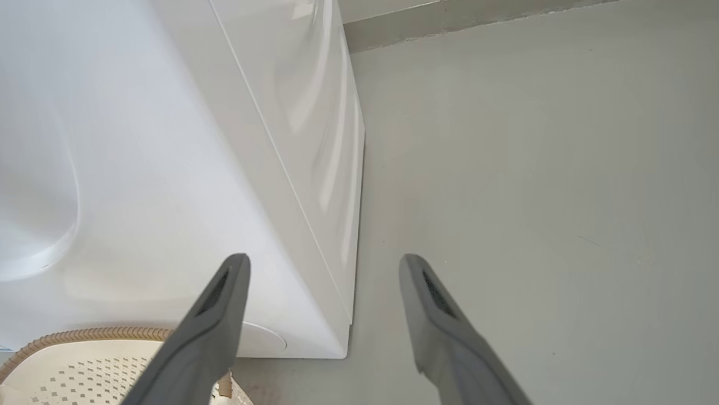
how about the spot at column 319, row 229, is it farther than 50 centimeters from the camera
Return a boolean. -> false
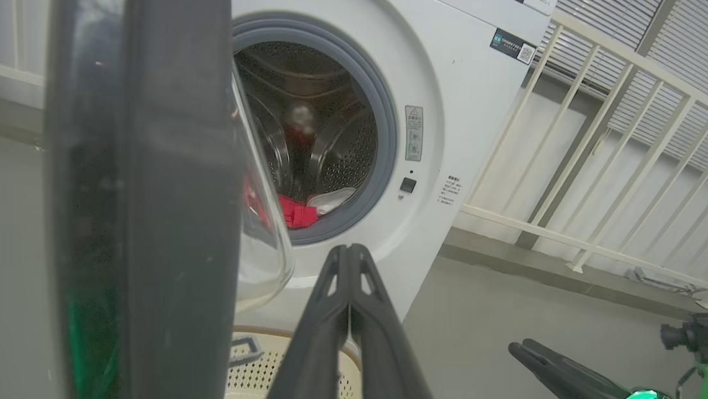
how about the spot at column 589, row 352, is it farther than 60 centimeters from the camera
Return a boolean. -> true
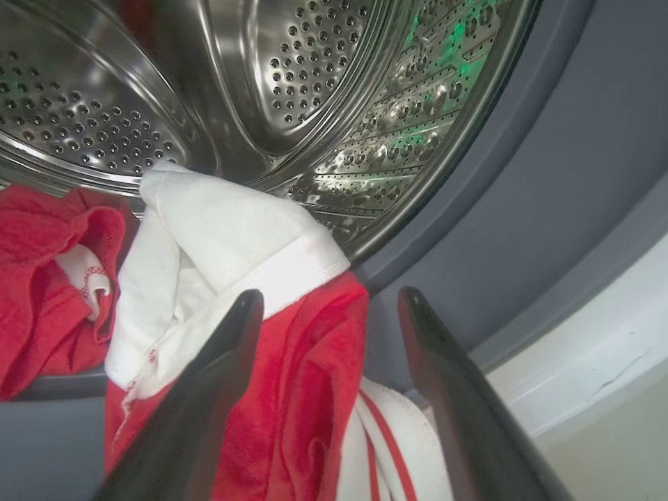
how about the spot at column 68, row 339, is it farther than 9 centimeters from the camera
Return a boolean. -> true
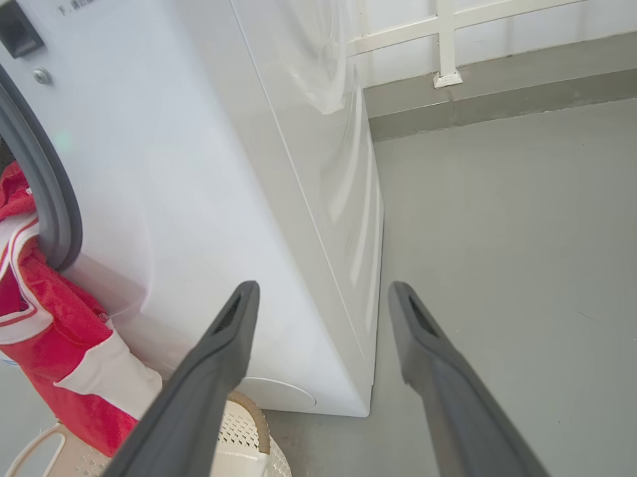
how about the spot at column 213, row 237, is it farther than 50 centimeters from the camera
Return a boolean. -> false
